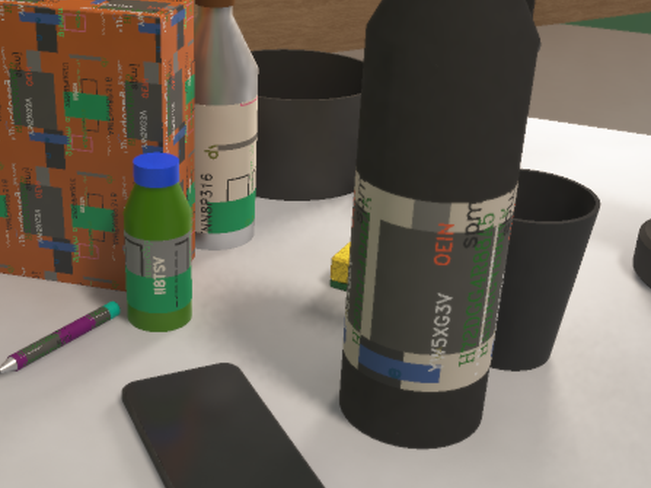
(1) Is the spot at x=375, y=348 nearer to the point the photo was taken from than the marker at pixel x=58, y=338?
a) Yes b) No
Solution: a
(2) How far is it from the marker at pixel x=58, y=338 over to the bottle at pixel x=158, y=246?
a) 89 mm b) 126 mm c) 63 mm
Solution: a
(3) Depth-wise, the box at pixel x=56, y=120 or the spot at x=265, y=421: which comes first?
a) the spot at x=265, y=421 b) the box at pixel x=56, y=120
Solution: a
(4) In the actual world, the spot at x=265, y=421 is how far from the box at pixel x=56, y=120?
a) 259 mm b) 137 mm
Solution: a
(5) Is the spot at x=222, y=70 at a shallower depth than the spot at x=522, y=257?
a) Yes b) No
Solution: b
